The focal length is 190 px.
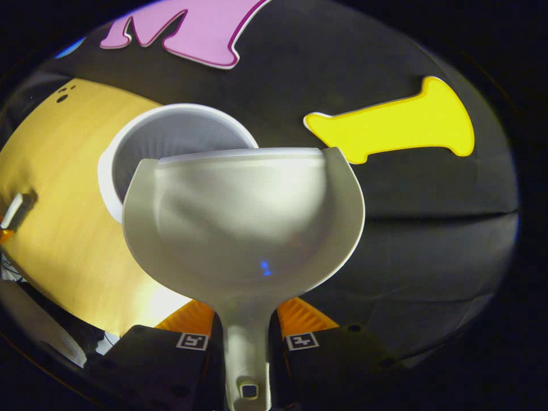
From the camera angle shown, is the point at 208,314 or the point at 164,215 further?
the point at 164,215

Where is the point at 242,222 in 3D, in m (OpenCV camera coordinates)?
(-0.029, 0.018, 0.165)

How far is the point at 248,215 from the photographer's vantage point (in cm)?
16.8

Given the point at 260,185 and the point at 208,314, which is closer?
the point at 208,314

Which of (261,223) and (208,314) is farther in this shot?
(261,223)

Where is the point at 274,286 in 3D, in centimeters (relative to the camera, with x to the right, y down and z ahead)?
(0.2, 7.2, 13.1)

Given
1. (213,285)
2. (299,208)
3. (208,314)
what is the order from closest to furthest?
(208,314) → (213,285) → (299,208)

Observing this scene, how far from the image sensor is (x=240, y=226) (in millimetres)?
164

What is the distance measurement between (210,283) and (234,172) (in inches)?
4.60

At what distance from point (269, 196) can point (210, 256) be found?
83 millimetres

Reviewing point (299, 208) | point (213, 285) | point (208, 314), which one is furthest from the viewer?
point (299, 208)

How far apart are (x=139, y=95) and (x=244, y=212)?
1.955 feet

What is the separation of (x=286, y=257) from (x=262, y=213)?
0.05 meters

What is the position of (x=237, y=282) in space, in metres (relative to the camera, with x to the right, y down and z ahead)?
(-0.029, 0.074, 0.139)

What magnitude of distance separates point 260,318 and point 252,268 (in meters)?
0.06

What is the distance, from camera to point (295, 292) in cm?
11.5

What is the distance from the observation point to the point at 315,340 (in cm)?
6.3

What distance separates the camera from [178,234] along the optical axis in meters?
0.15

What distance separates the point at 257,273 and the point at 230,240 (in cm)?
4.1

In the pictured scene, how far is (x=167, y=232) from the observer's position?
0.15m

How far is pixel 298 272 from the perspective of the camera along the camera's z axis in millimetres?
145

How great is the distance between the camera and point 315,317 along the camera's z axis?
0.09 metres

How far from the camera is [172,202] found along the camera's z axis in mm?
157
